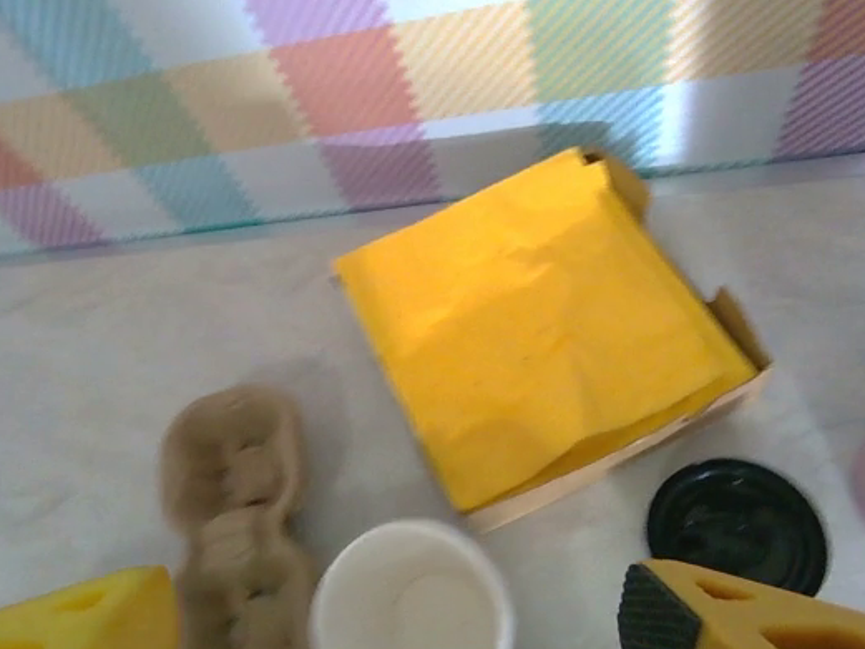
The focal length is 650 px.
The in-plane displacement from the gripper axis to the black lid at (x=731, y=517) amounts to 195 millimetres to the right and 178 millimetres down.
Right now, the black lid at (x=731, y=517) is 349 millimetres from the gripper tips.
